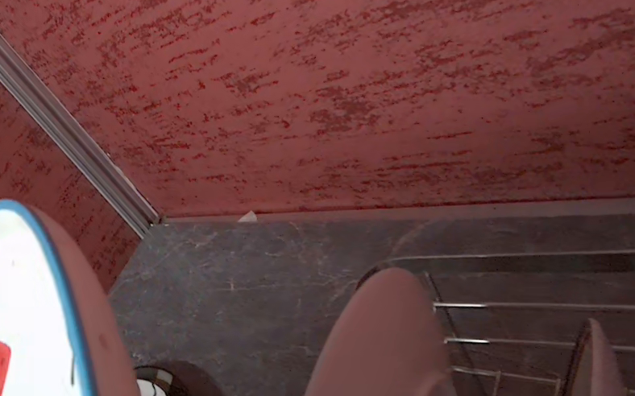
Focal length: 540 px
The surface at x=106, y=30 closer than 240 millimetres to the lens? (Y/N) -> N
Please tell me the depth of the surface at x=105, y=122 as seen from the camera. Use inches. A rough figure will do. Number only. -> 29
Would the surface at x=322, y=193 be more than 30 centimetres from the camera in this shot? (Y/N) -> Y
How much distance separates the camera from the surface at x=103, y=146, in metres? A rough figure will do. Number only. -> 0.78
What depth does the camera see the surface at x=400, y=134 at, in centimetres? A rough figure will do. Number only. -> 54
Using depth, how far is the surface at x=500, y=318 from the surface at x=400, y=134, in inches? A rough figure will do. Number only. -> 7
